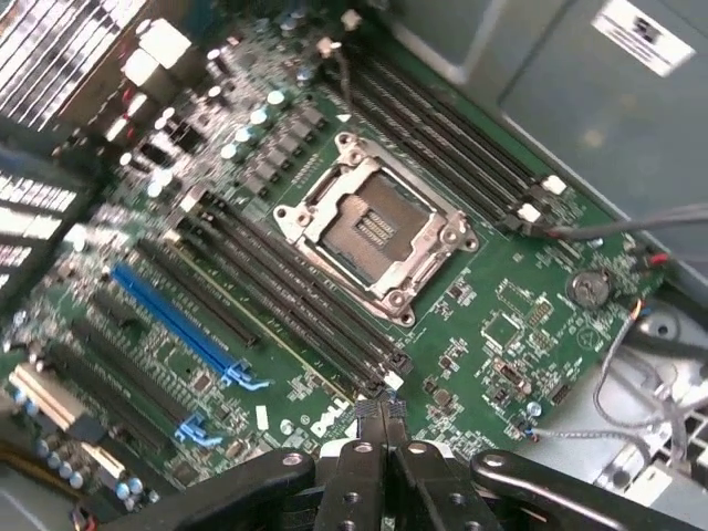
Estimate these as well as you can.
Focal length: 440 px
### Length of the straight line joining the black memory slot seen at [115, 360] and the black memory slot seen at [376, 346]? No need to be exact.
15 cm

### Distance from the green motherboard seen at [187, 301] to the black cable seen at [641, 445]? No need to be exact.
28 cm

